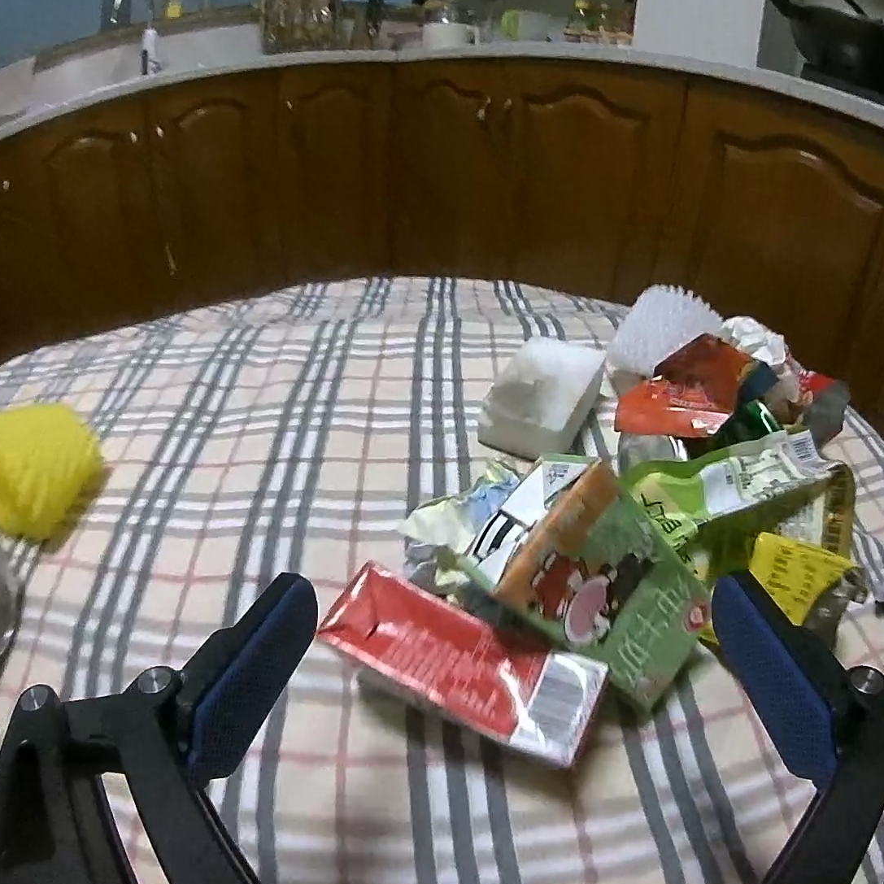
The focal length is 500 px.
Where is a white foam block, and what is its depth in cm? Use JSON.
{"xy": [545, 390], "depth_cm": 27.0}
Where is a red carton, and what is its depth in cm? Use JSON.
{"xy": [504, 684], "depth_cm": 13.1}
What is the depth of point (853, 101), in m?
0.463
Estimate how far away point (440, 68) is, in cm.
102.4
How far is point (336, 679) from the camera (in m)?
0.165
